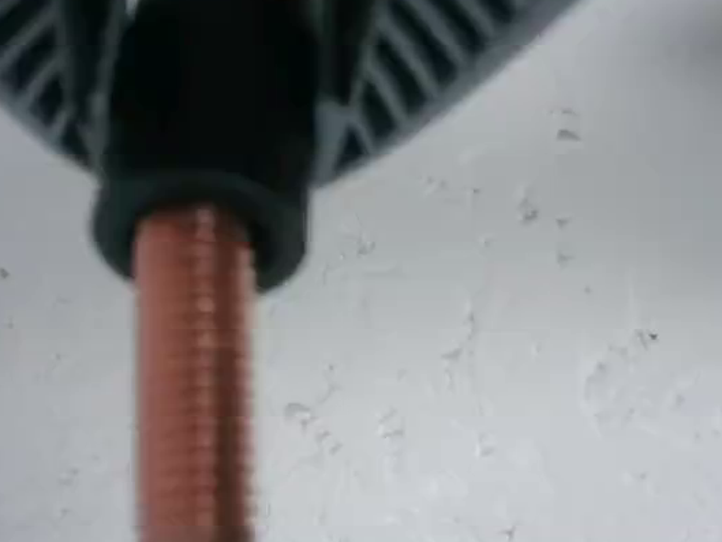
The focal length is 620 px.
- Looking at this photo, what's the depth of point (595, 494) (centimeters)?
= 22.1
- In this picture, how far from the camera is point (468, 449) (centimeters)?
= 23.2
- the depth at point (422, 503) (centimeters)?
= 22.3
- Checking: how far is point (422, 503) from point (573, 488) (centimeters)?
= 5.4
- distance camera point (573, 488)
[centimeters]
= 22.3
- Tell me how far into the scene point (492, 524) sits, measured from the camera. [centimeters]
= 21.8
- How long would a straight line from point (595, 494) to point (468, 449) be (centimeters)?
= 4.6
